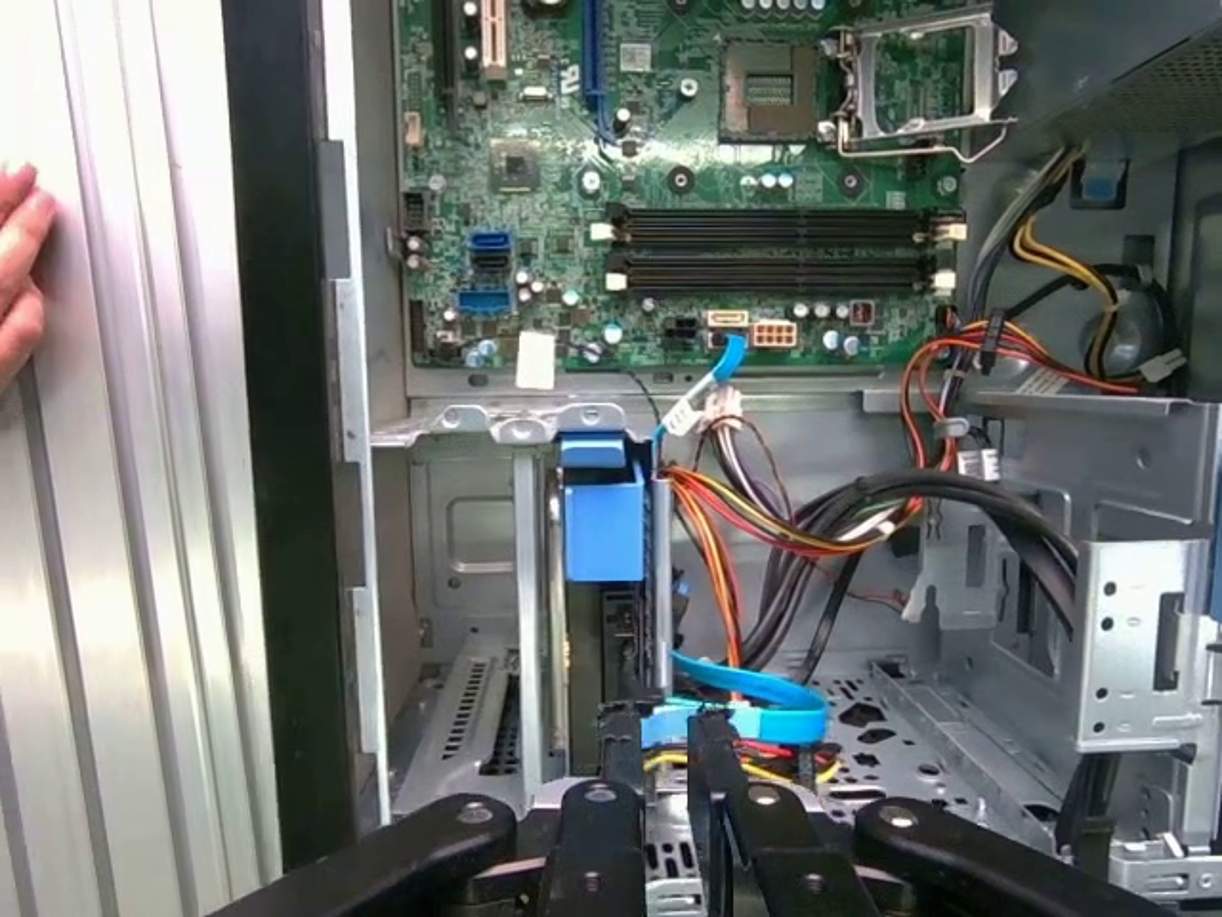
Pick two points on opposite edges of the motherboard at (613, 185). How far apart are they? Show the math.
Physical size ≈ 24.9 cm
Edge pixels: (403, 185), (957, 185)
Size in pixels = 957 - 403 = 554 px
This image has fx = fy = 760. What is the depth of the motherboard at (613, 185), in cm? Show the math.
Depth = focal length × physical size / size in pixels = 760 × 24.9 / 554 = 34.2 cm
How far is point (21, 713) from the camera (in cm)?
36.9
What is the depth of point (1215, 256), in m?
0.335
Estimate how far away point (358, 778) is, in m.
0.198
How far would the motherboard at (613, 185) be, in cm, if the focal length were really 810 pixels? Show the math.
Depth = focal length × physical size / size in pixels = 810 × 24.9 / 554 = 36.4 cm
